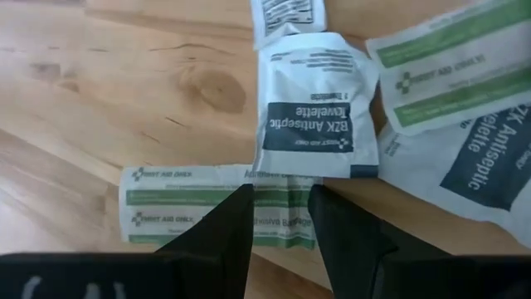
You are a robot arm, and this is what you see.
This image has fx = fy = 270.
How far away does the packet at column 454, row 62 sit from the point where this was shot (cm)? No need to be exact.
Approx. 8cm
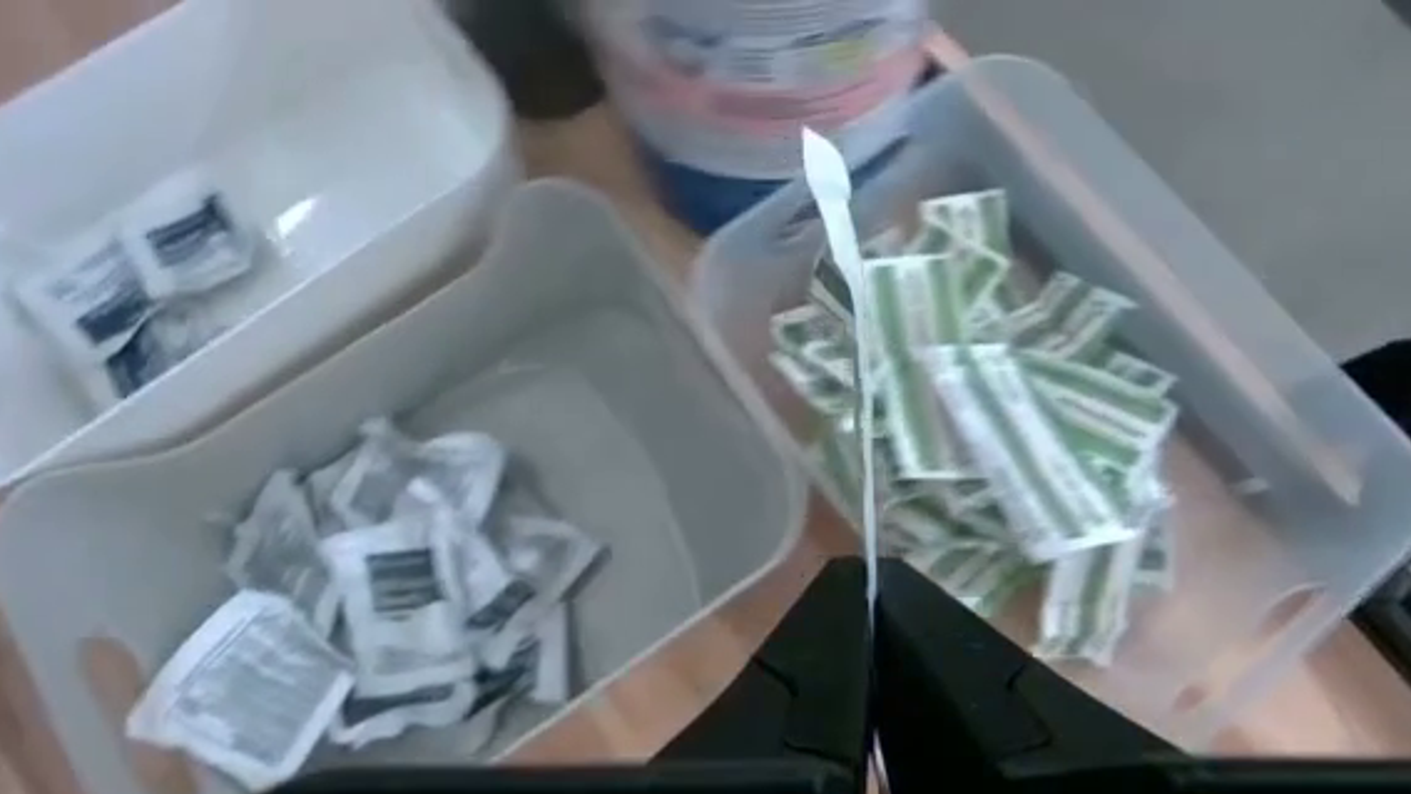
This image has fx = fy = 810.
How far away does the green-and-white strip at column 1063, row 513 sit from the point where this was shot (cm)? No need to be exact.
Approx. 23cm
